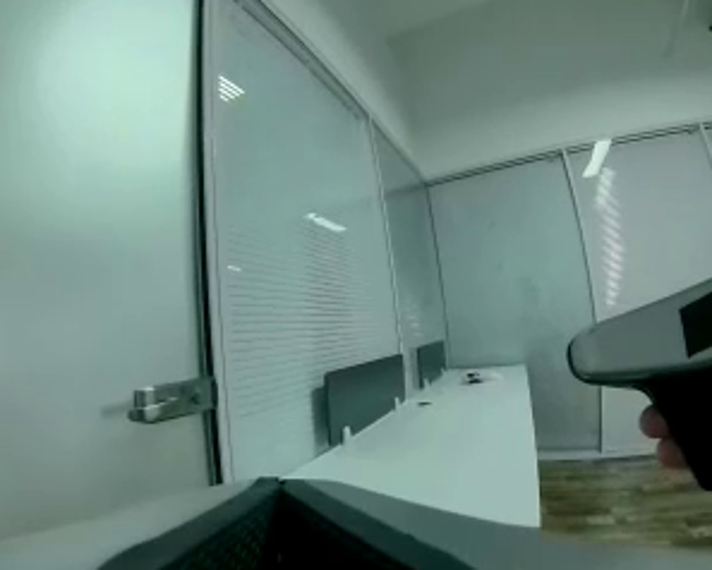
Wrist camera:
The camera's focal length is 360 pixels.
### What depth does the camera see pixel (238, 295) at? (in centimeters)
82.3cm

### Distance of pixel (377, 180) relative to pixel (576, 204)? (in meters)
1.622m

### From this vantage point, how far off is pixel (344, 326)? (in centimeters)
130.7cm

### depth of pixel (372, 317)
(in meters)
1.563m

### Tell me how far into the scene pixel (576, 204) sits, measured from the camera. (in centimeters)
257.0cm

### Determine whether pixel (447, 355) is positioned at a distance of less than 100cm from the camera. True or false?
false

